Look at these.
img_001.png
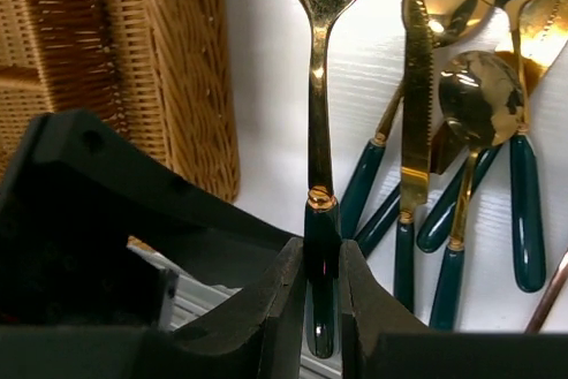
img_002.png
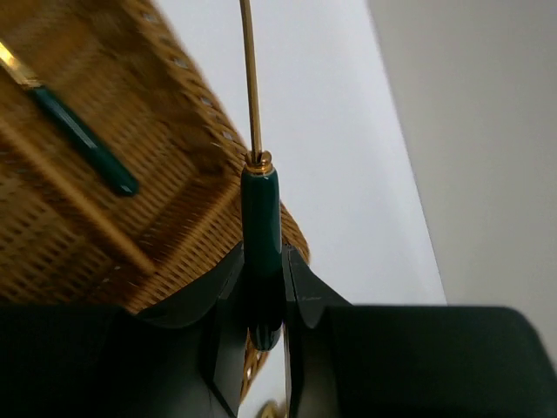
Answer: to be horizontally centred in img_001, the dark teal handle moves left.
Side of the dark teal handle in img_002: left.
